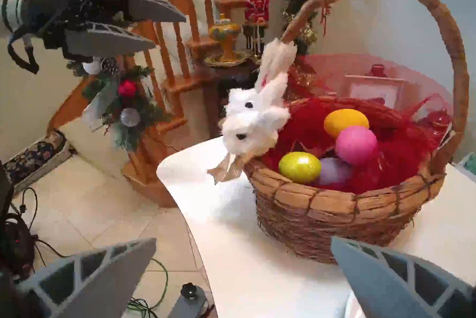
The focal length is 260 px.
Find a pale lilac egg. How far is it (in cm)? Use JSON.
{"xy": [334, 171], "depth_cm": 27.4}
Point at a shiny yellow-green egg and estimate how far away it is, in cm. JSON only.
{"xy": [299, 168], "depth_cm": 26.6}
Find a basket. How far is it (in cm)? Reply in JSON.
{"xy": [332, 208], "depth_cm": 22.8}
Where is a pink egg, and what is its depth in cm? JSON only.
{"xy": [357, 145], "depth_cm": 24.6}
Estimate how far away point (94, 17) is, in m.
0.25
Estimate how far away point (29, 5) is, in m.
0.23
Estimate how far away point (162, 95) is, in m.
1.48
